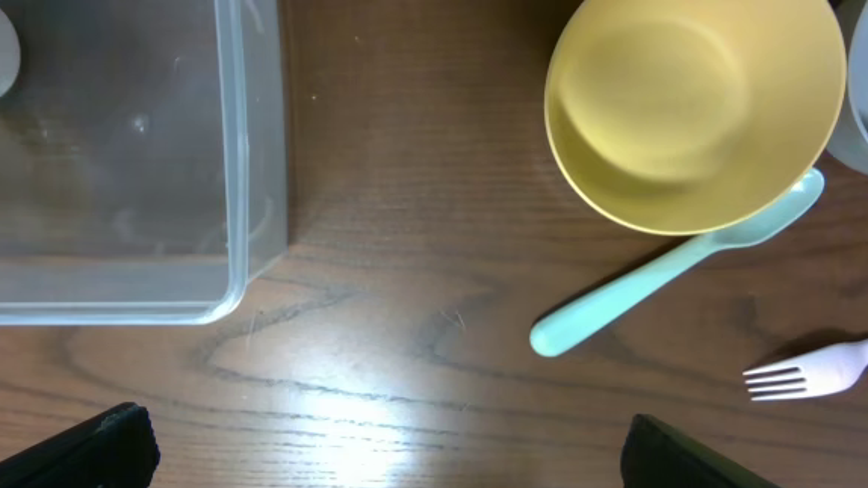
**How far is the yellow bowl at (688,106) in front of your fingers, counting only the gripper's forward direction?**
Around 7.3 inches to go.

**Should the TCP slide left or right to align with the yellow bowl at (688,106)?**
That's right.

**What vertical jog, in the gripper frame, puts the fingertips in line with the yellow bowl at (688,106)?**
It's 1.7 inches up.

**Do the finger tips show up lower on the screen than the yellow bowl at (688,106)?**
Yes.

